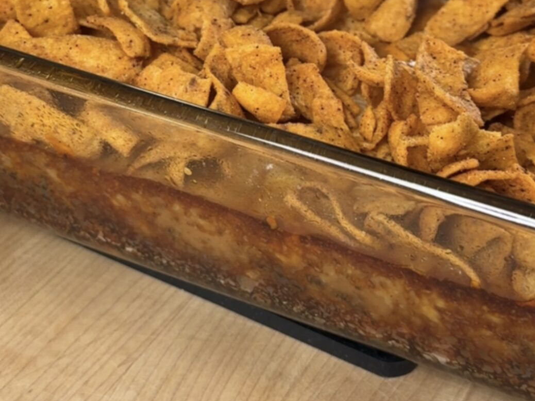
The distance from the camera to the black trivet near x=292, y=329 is 27.3 inches.
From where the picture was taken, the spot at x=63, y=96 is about 25.7 inches away.
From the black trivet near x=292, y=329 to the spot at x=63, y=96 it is 6.3 inches.
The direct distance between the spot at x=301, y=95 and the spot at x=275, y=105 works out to 1.3 inches.
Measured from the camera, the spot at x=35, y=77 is 25.8 inches away.
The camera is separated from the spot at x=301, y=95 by 28.7 inches.
